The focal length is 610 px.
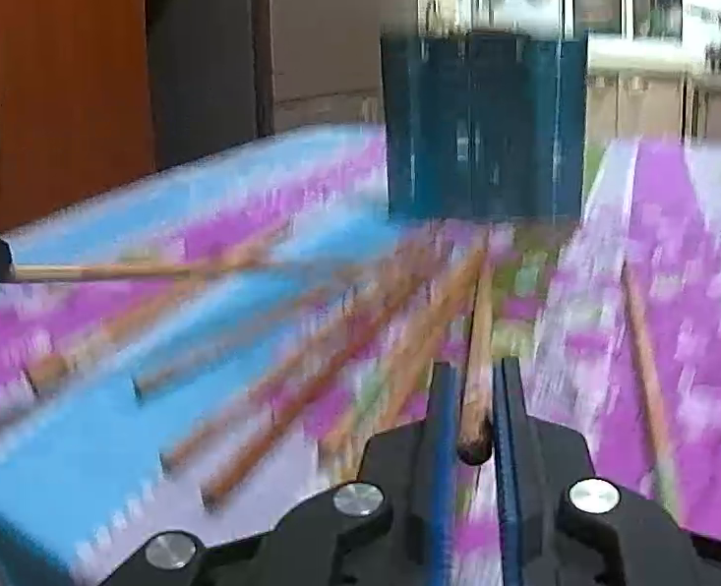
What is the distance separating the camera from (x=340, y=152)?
723 mm

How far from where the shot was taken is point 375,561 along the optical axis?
75 mm

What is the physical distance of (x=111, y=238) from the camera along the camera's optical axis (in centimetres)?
46.4

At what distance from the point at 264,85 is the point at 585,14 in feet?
9.772

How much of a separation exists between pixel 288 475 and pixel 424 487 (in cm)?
11.8

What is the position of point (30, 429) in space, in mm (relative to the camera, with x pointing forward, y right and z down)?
(224, -141, 59)

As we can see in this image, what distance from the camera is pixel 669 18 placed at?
3.022 metres

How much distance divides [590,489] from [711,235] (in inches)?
14.13

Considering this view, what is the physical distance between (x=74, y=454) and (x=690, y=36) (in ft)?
12.327

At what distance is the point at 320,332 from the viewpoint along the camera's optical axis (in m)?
0.280

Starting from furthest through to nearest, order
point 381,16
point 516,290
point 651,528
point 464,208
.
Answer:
point 381,16, point 464,208, point 516,290, point 651,528

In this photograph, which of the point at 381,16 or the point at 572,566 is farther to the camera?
the point at 381,16

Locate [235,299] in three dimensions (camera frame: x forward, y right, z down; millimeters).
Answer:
(334, -70, 4)

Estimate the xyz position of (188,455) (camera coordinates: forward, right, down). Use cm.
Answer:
(20.4, -6.3, 5.8)

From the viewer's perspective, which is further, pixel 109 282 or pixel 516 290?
pixel 109 282

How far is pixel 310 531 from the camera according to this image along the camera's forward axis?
0.248 feet

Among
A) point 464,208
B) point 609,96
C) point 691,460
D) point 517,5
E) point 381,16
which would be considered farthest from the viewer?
point 517,5

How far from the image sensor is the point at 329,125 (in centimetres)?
118.6

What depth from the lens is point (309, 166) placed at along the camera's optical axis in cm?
66.2

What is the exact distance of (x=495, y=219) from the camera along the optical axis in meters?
0.416

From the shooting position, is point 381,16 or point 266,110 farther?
point 381,16

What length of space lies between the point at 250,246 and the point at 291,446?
0.231 metres

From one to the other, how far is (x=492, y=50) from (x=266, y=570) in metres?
0.365
